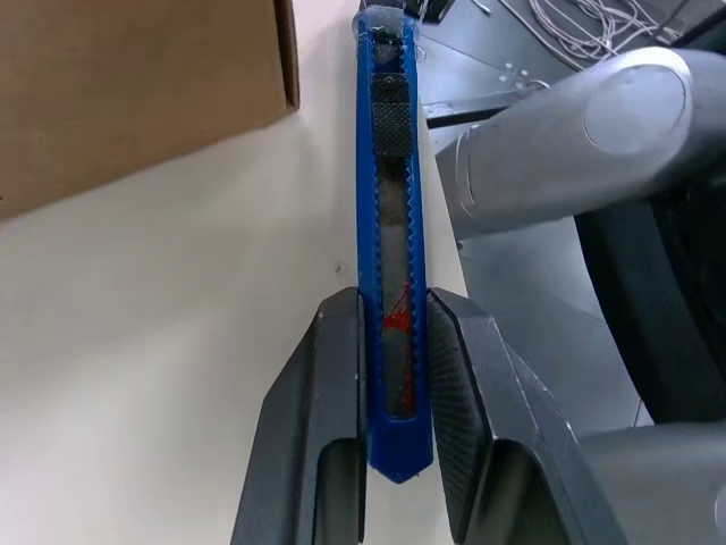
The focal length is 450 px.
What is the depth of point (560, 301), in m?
0.829
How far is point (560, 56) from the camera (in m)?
0.962
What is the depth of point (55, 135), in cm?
9.5
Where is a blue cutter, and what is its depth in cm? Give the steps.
Position in the image: (389, 227)
Edge pixels: (358, 245), (425, 243)
Size in the image = sqrt((425 - 358)^2 + (245 - 243)^2) = 67 px
Physical size ≈ 1.5 cm
Distance = focal length * physical size / size in the image = 450 * 1.5 / 67 = 10.1 cm
